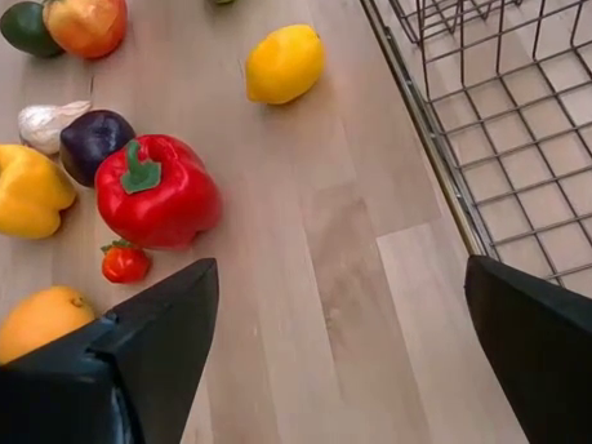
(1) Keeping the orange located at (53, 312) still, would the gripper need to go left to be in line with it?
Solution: yes
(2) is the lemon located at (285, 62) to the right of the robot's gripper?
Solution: no
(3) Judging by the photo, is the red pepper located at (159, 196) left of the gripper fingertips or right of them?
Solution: left
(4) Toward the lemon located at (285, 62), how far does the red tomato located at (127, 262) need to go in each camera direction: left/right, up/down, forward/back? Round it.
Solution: 5 inches right, 6 inches up, 0 inches back
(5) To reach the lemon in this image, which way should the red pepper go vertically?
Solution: up
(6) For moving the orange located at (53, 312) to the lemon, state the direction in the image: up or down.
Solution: up
